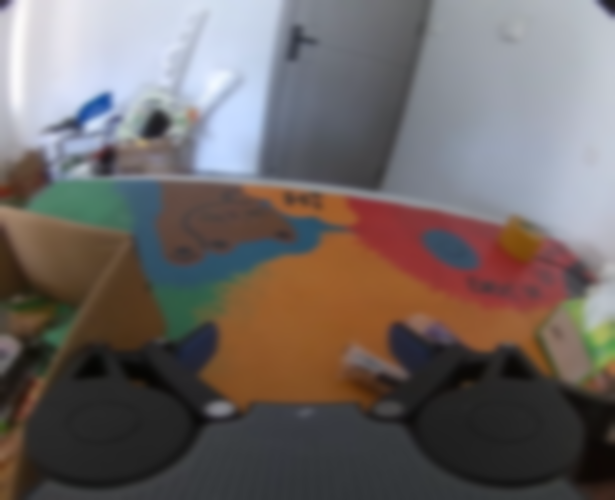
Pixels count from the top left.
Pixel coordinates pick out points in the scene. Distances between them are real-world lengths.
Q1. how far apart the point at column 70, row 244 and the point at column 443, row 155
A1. 145.6 centimetres

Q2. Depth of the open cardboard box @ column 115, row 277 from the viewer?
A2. 11.3 centimetres

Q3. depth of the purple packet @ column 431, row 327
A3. 21.9 centimetres

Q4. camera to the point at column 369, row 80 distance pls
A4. 149.4 centimetres

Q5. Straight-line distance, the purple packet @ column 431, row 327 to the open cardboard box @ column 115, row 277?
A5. 22.7 centimetres

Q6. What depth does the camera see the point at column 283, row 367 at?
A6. 20.1 centimetres

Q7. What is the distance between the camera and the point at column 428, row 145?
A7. 136.1 centimetres

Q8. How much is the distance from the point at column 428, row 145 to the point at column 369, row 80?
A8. 56.8 centimetres

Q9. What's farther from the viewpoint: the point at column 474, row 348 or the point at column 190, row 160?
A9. the point at column 190, row 160

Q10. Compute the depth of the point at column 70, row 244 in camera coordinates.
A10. 13.1 centimetres

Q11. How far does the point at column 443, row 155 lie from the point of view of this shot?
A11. 122.4 centimetres

